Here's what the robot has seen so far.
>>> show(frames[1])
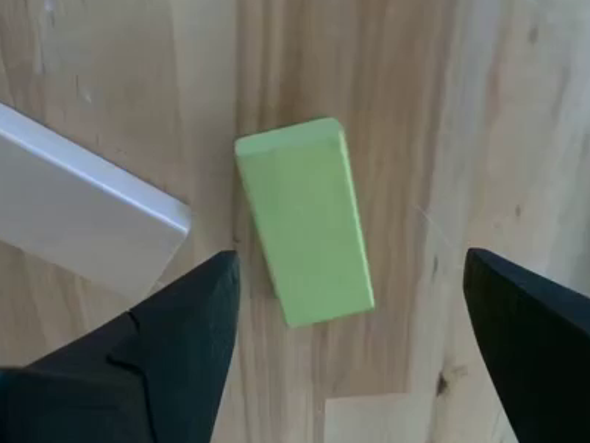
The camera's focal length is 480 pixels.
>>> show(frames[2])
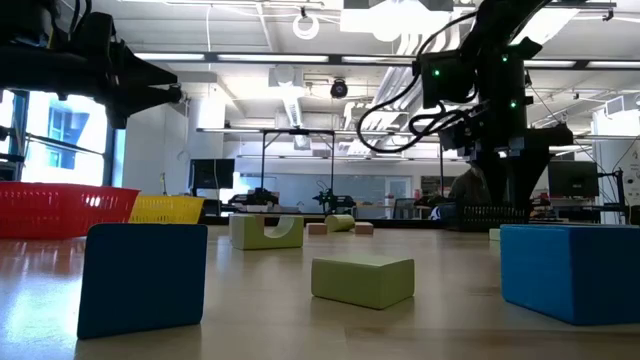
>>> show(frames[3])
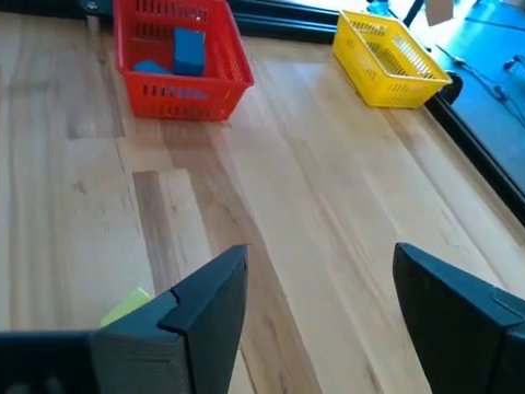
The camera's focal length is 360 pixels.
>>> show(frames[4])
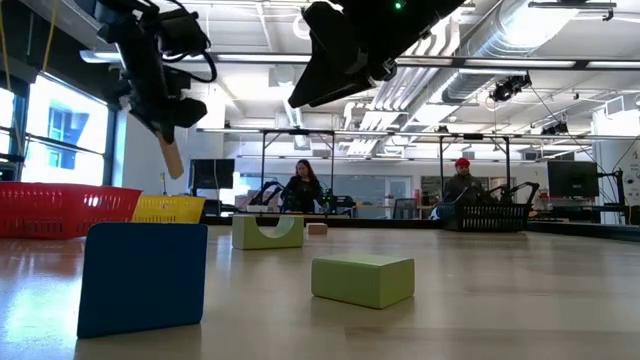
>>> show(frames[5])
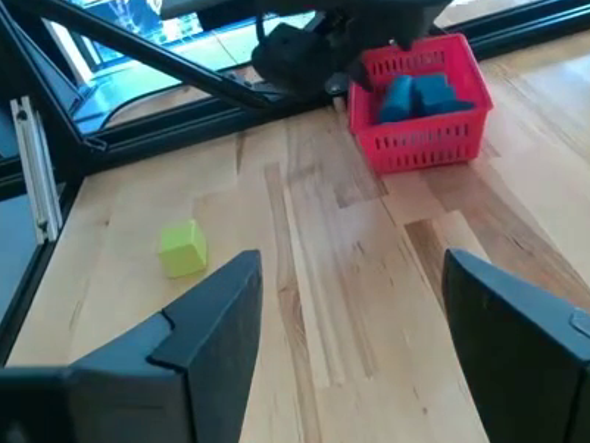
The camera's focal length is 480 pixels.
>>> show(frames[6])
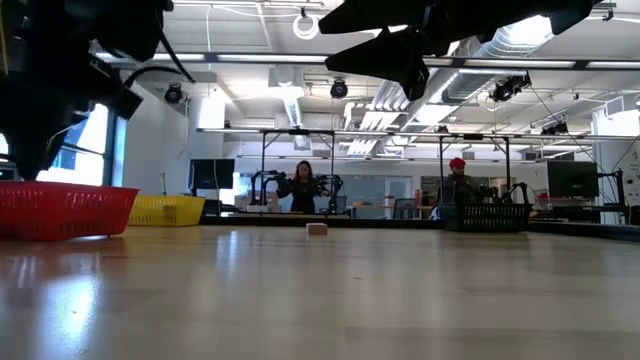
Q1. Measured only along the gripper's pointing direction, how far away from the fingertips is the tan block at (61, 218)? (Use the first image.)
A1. 3 centimetres.

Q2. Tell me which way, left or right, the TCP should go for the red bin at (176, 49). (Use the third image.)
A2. Left.

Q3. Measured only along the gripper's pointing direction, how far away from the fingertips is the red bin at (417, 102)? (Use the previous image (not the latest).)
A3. 36 centimetres.

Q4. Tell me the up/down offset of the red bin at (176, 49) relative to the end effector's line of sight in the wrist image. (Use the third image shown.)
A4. 7 centimetres up.

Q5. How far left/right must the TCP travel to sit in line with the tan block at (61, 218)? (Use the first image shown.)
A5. 8 centimetres to the left.

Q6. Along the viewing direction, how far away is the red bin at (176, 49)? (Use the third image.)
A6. 36 centimetres.

